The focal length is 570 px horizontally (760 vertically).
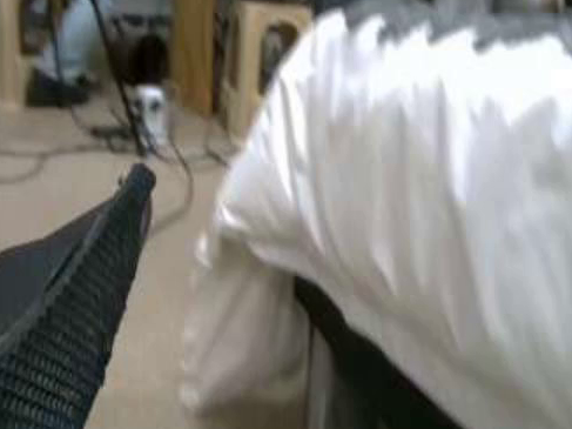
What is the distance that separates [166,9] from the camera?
2931 millimetres

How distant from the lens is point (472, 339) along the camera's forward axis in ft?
1.304

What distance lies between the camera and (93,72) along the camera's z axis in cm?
254.5

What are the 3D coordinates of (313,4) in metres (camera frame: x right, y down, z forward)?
(0.115, -0.636, 2.327)

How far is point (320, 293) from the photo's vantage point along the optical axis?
31.39 inches

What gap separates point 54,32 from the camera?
2322 millimetres

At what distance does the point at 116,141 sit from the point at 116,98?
512mm

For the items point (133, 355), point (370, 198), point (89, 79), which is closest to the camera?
point (370, 198)

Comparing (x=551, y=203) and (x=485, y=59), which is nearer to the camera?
(x=551, y=203)

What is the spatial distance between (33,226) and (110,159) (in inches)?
18.11

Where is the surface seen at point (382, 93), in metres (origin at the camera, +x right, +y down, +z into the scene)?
(0.092, -0.084, 0.533)

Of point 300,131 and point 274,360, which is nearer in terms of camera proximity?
point 300,131

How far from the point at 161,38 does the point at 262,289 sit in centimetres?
219.2

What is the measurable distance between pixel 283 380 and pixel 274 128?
0.359 meters

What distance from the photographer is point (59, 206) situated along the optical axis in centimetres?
162.2

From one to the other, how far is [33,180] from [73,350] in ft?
5.919

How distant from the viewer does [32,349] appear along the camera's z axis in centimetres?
8.8

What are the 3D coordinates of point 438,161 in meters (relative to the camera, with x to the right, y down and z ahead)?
(0.122, -0.031, 0.444)

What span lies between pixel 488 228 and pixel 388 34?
0.233m

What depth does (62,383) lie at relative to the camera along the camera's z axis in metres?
0.096

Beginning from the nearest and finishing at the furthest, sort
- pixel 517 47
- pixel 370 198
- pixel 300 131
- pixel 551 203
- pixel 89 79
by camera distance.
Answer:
1. pixel 551 203
2. pixel 517 47
3. pixel 370 198
4. pixel 300 131
5. pixel 89 79

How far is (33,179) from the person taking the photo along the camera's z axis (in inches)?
69.41

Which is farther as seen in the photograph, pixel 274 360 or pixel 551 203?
pixel 274 360
